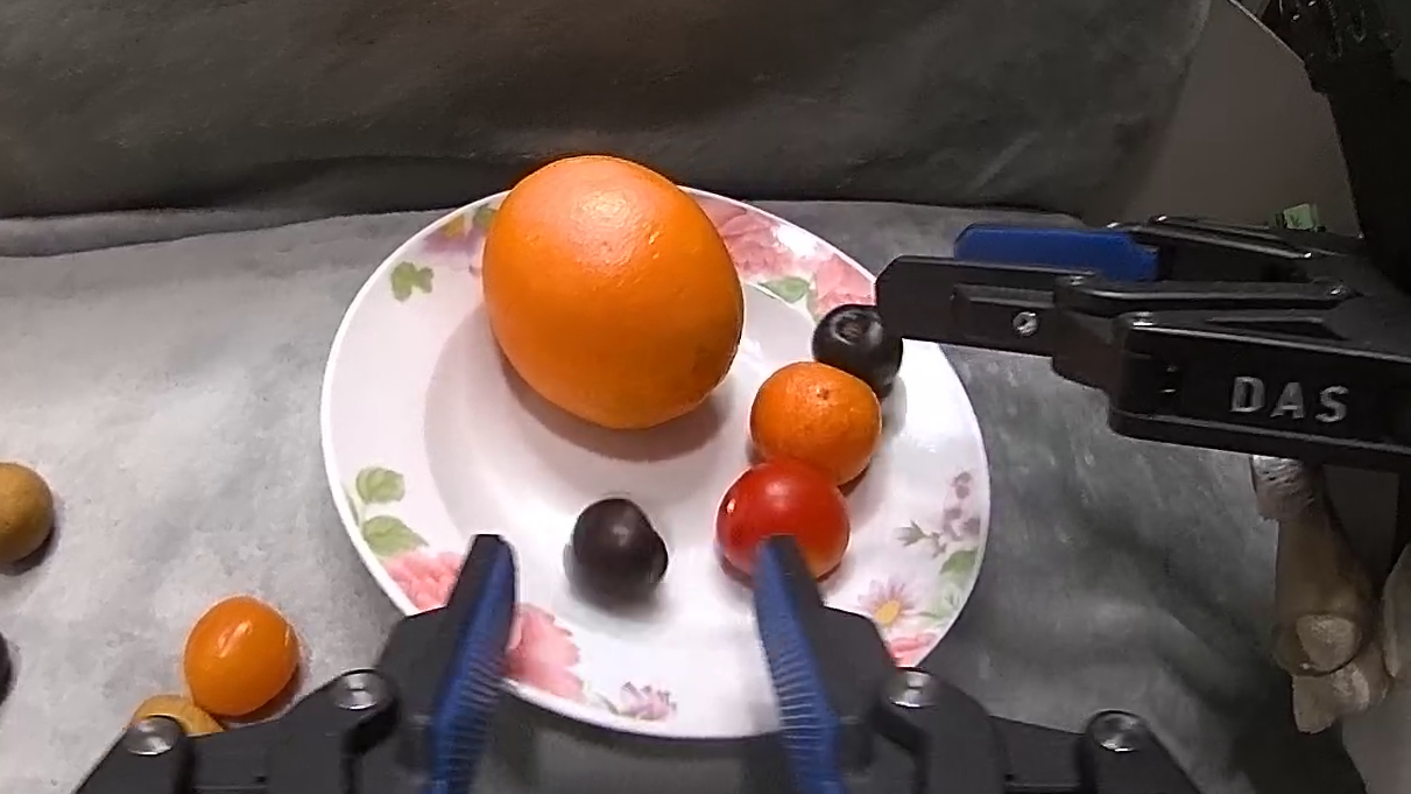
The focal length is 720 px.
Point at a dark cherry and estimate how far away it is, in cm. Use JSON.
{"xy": [616, 548], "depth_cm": 15.0}
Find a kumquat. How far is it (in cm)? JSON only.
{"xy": [241, 654], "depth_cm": 12.8}
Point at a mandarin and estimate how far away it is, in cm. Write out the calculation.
Location: (816, 419)
Endpoints: (754, 400), (878, 441)
Apparent size = √((878 − 754)² + (441 − 400)²) = 131 px
Actual size ≈ 3.6 cm
Depth = focal length × actual size ÷ apparent size = 720 × 3.6 ÷ 131 = 19.8 cm
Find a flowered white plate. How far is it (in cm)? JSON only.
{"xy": [441, 431], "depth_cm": 18.2}
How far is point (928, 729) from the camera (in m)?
0.069
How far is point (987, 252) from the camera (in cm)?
18.4
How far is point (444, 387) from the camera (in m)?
0.190
